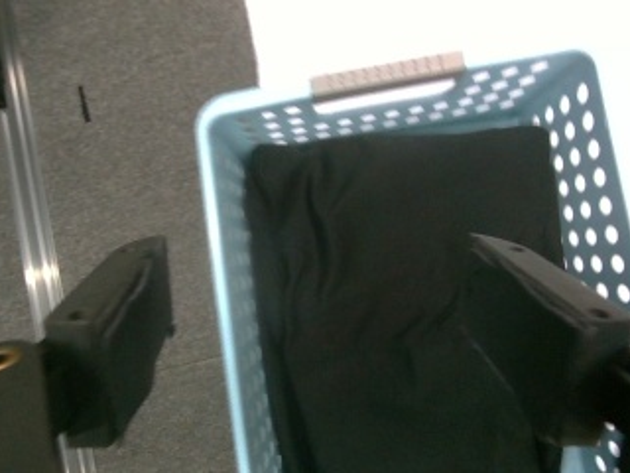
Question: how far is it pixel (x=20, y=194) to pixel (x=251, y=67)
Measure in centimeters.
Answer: They're about 63 centimeters apart.

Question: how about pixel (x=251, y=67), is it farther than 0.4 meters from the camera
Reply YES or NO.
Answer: YES.

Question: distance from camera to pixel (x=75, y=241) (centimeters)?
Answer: Its depth is about 98 centimeters.

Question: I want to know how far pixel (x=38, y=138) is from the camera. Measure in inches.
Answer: About 39 inches.

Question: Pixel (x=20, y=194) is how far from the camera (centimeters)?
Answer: Approximately 96 centimeters.

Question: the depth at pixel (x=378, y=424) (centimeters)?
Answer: Roughly 28 centimeters.

